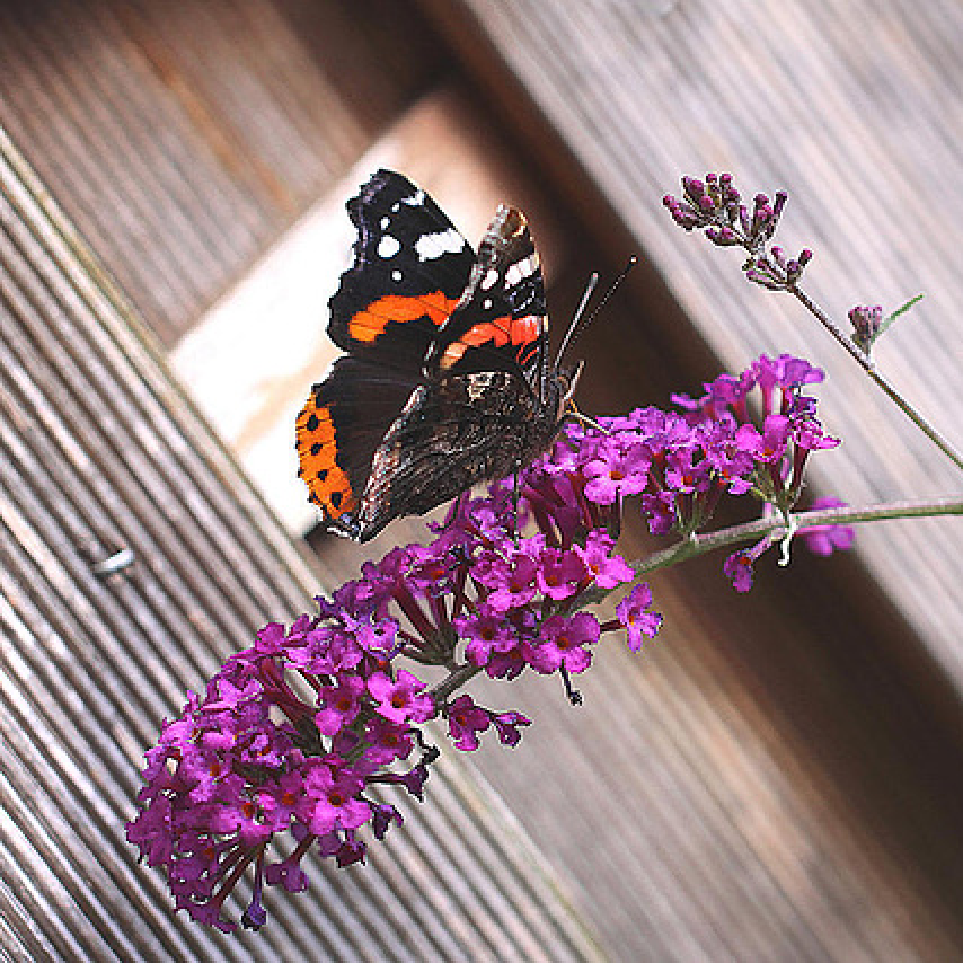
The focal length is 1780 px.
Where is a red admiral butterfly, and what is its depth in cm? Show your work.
Position in the image: (427, 361)
Edge pixels: (368, 537), (499, 208)
Size in the image = sqrt((499 - 368)^2 + (537 - 208)^2) = 354 px
Physical size ≈ 4.0 cm
Distance = focal length * physical size / size in the image = 1780 * 4.0 / 354 = 20.1 cm
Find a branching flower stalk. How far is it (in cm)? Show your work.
Position in the image: (458, 628)
Edge pixels: (147, 858), (817, 377)
Size in the image = sqrt((817 - 147)^2 + (858 - 377)^2) = 825 px
Physical size ≈ 8.6 cm
Distance = focal length * physical size / size in the image = 1780 * 8.6 / 825 = 18.6 cm
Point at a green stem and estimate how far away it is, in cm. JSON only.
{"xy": [894, 393], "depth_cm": 18.9}
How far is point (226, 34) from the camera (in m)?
0.245
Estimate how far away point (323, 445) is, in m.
0.195
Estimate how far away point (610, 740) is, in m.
0.253
